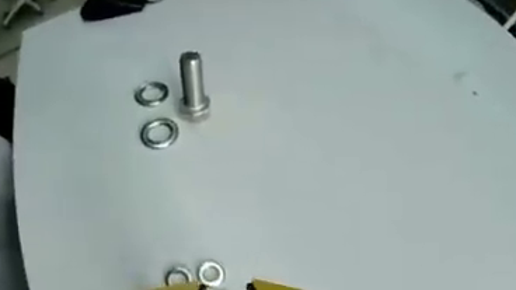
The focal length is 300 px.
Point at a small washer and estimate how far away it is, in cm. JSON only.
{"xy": [159, 132], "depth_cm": 27.0}
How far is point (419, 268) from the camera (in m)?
0.186
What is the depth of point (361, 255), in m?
0.198
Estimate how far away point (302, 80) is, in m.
0.314
